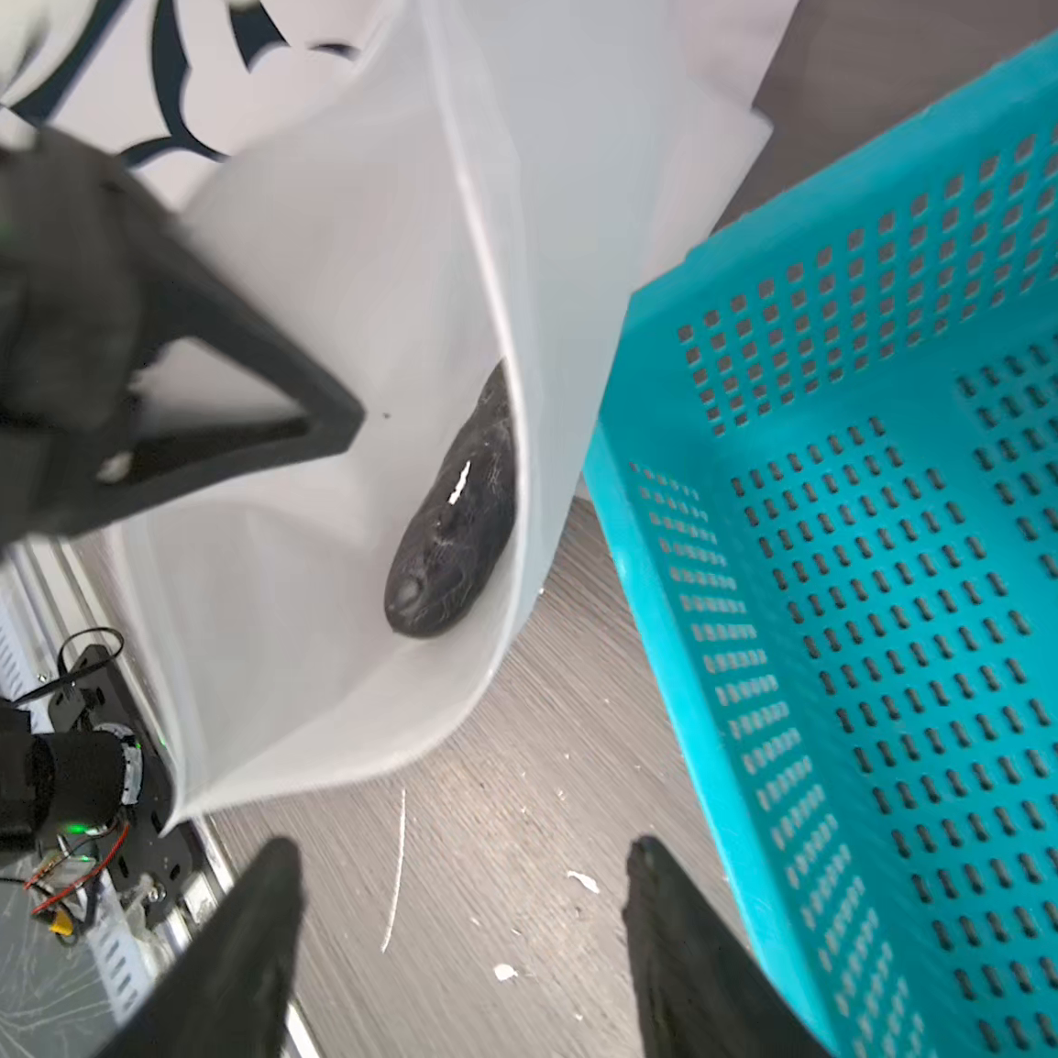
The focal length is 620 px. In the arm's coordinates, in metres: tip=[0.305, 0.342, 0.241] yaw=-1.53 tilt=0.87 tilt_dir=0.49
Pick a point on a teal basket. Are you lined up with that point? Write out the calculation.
Teal basket: pixel (773, 357)
Where the gripper would land if lowered straight down: (704, 769)
Gap right in the picture ≈ 0.052 m
Gap up in the picture ≈ 0.157 m
Picture right, in the arm's axes = (cos(yaw), sin(yaw)) = (cos(-1.53), sin(-1.53)) = (0.041, -0.999)
Picture up, in the arm's axes = (-sin(yaw), cos(yaw)) = (0.999, 0.041)
Move = gap right · picture right + gap up · picture up = 0.052 · (0.041, -0.999) + 0.157 · (0.999, 0.041) = (0.159, -0.046) m
Target = tip + move = (0.305, 0.342) + (0.159, -0.046) = (0.464, 0.296) m
Length of the move = √(0.159² + (-0.046)²) = 0.166 m
Lined up (within 0.02 m)? 0.166 ≥ 0.02, so no
